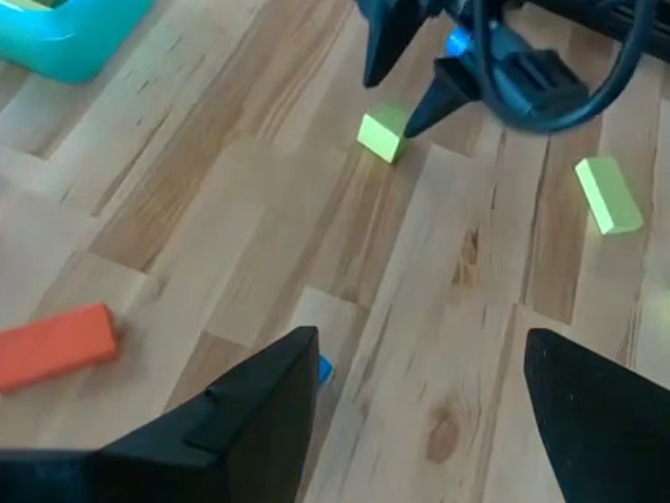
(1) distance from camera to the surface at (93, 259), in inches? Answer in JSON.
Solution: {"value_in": 12.3}
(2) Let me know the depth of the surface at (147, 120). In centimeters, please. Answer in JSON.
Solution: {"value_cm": 35.7}
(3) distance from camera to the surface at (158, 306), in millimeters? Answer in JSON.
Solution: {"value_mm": 304}
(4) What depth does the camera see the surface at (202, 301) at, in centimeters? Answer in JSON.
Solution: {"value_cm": 30.8}
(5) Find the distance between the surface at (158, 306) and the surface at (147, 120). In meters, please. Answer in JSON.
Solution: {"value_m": 0.133}
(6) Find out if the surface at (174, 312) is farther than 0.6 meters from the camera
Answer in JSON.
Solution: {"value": false}
